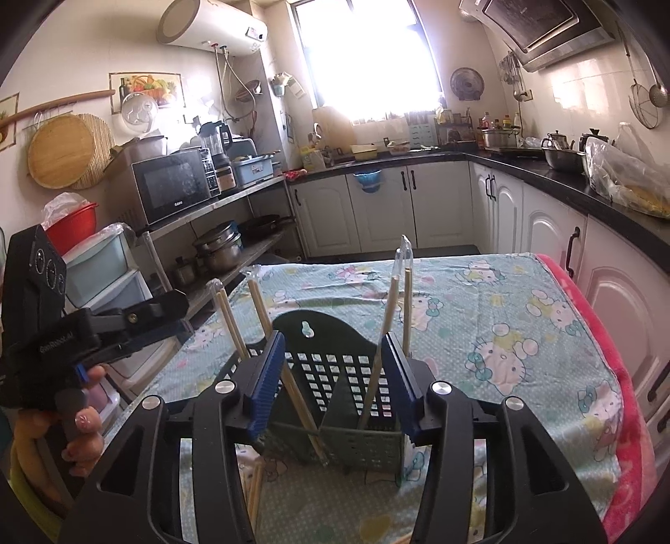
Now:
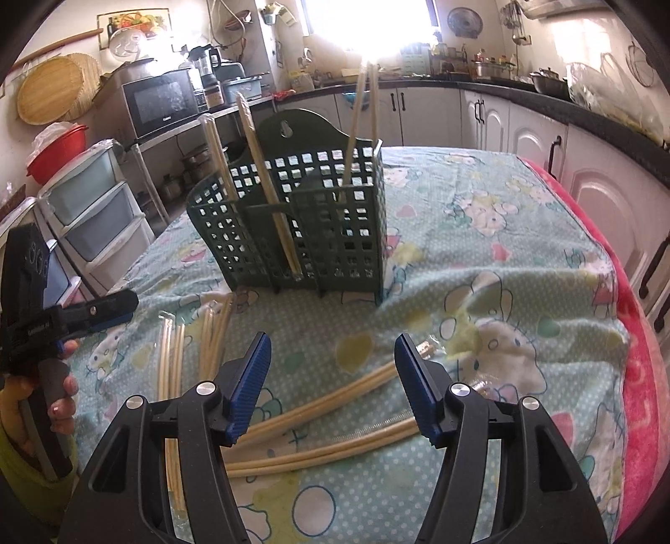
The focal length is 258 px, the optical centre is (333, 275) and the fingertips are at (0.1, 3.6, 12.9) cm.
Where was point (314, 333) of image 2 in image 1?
[341, 511]
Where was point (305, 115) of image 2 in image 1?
[327, 318]
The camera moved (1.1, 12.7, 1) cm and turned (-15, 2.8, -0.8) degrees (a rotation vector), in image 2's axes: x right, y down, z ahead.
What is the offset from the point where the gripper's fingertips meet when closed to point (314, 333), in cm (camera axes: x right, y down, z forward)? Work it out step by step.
In image 1: (341, 511)
Lens distortion: too large to triangulate
Depth ≈ 21.3 cm
Right of the camera = (x - centre x) * depth / focal length = (314 - 333) * 21.3 / 258 = -1.6 cm
Down from the camera = (y - centre y) * depth / focal length = (333 - 275) * 21.3 / 258 = 4.8 cm
Offset = (right, down, depth) - fingertips = (-1.6, 4.8, 21.3) - (0.1, 3.6, 12.9) = (-1.7, 1.2, 8.4) cm
If I closed now, would that point be between the fingertips? no
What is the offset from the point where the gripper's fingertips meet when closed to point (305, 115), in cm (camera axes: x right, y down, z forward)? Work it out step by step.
In image 1: (327, 318)
Lens distortion: too large to triangulate
Depth ≈ 20.2 cm
Right of the camera ≈ -2.5 cm
Down from the camera ≈ -14.6 cm
Offset = (right, down, depth) - fingertips = (-2.5, -14.6, 20.2) - (0.1, 3.6, 12.9) = (-2.6, -18.2, 7.3) cm
If I closed now, would that point be between the fingertips? no
